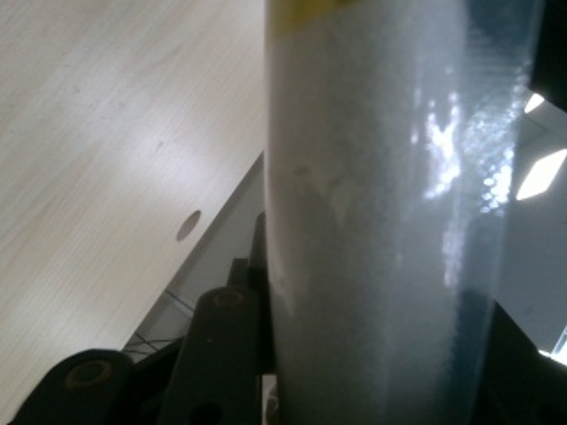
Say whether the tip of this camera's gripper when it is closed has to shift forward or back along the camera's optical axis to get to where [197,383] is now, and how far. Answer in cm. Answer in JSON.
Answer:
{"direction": "back", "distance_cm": 5.5}

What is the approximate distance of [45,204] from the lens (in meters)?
0.206

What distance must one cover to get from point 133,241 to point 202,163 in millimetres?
86

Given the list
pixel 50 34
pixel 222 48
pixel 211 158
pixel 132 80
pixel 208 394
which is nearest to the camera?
pixel 208 394

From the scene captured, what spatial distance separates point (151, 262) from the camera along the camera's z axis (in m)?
0.355

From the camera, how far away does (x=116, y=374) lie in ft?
0.201

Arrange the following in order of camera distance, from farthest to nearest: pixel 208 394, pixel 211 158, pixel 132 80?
pixel 211 158 → pixel 132 80 → pixel 208 394

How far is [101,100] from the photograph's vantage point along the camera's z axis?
0.202m

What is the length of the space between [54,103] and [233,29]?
13.7cm

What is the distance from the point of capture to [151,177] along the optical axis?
0.279 m

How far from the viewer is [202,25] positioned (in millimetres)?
238

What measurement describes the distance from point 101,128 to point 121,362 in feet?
0.589

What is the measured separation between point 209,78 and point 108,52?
9.3 cm

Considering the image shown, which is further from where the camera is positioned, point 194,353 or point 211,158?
point 211,158

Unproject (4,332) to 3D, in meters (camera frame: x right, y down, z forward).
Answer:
(-0.170, 0.073, 0.234)

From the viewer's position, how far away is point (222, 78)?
288 mm

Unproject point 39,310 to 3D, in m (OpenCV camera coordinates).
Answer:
(-0.159, 0.064, 0.252)

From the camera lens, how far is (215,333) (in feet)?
0.224

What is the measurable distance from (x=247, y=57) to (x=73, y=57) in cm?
15.1

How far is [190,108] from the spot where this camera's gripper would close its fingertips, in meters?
0.196

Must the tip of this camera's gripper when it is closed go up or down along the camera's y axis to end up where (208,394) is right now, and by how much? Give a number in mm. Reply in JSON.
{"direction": "down", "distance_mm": 20}

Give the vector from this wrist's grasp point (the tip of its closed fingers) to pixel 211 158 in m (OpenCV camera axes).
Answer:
(-0.074, -0.055, 0.232)

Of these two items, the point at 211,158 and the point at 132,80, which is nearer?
the point at 132,80

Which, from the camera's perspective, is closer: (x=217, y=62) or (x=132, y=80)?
(x=132, y=80)

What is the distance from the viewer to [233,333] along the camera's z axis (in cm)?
6.8

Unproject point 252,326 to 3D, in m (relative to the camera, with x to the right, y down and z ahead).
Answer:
(-0.006, 0.021, 0.071)

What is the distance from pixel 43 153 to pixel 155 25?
8.8 cm
